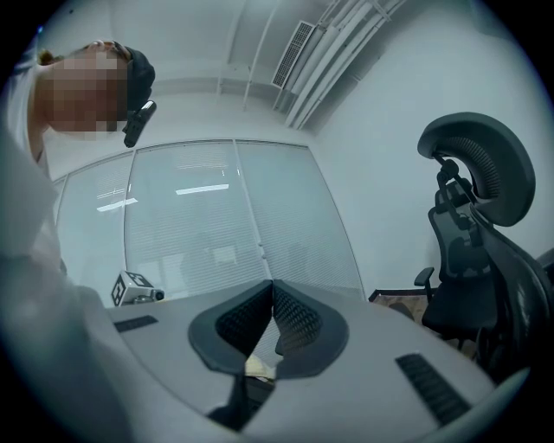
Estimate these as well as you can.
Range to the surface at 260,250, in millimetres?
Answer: About 1058 millimetres.
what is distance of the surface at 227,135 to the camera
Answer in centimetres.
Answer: The surface at 227,135 sits about 132.2 centimetres away.
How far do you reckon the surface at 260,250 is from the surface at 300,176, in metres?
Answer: About 0.994 metres.
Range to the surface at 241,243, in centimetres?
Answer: 102.3 centimetres, roughly.
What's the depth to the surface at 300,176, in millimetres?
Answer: 1511 millimetres from the camera.
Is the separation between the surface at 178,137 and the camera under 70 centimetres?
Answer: no
